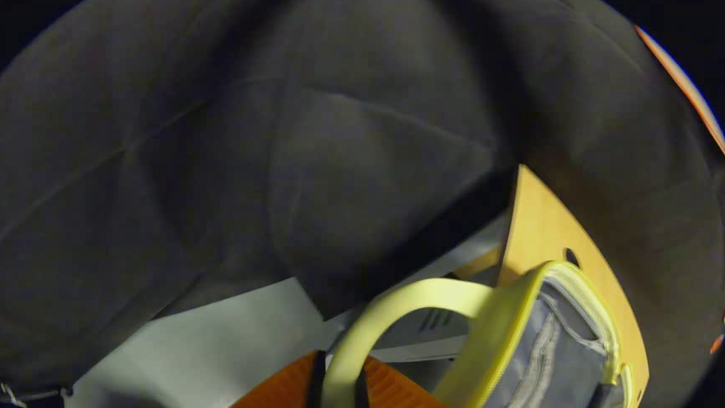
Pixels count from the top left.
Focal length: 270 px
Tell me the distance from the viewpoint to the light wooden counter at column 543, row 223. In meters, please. 0.345 m
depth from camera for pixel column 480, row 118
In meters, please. 0.400 m
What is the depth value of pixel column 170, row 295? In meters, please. 0.517 m
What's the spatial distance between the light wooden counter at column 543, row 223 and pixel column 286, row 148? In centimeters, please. 45.0 cm
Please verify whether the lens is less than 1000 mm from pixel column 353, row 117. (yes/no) yes
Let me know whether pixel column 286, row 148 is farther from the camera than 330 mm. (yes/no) yes
